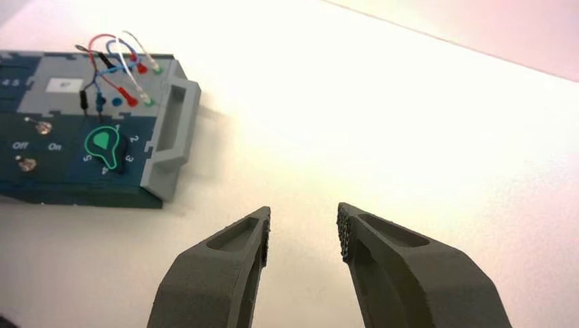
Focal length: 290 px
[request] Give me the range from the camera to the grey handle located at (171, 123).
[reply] Roughly 40.3 cm.
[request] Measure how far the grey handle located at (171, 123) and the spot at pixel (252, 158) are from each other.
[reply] Roughly 13.1 cm.
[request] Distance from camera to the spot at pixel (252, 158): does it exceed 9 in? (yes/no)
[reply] Yes.
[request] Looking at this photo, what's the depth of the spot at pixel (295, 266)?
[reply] Roughly 39.8 cm.
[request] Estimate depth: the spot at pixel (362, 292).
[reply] Roughly 11.1 cm.
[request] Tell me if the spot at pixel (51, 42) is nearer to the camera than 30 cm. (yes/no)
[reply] No.
